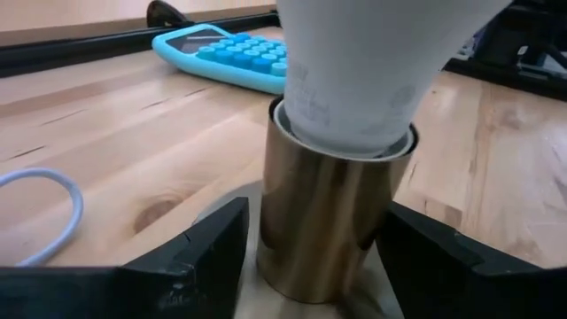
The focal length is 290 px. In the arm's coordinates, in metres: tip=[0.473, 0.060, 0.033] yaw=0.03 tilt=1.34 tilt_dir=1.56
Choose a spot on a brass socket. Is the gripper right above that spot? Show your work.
Brass socket: pixel (332, 222)
Where the gripper would land: (298, 265)
Gap right in the picture ≈ 0.000 m
Gap up in the picture ≈ -0.023 m (measured parallel to the ground, though from here the point appears above the landing spot)
Picture right, in the arm's axes = (cos(yaw), sin(yaw)) = (cos(0.03), sin(0.03)) = (1.000, 0.030)
Picture up, in the arm's axes = (-sin(yaw), cos(yaw)) = (-0.030, 1.000)
Move = gap right × picture right + gap up × picture up = 0.000 × (1.000, 0.030) + (-0.023) × (-0.030, 1.000) = (0.001, -0.023) m
New position = tip + move = (0.473, 0.060) + (0.001, -0.023) = (0.474, 0.037) m
Length of the move = √(0.001² + (-0.023)²) = 0.023 m
Lined up (within 0.02 m)? 0.023 ≥ 0.02, so no
